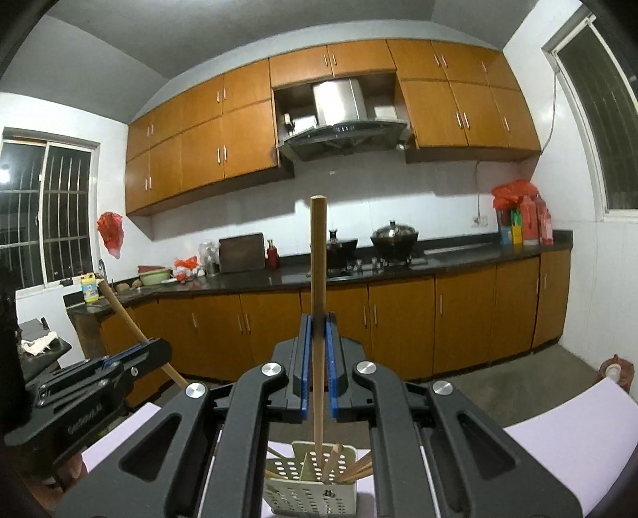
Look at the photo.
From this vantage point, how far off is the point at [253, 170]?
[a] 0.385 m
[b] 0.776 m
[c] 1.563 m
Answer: c
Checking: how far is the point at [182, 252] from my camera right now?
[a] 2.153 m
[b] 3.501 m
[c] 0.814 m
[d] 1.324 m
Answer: a
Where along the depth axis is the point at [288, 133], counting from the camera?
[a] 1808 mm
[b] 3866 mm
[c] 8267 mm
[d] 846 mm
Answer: a
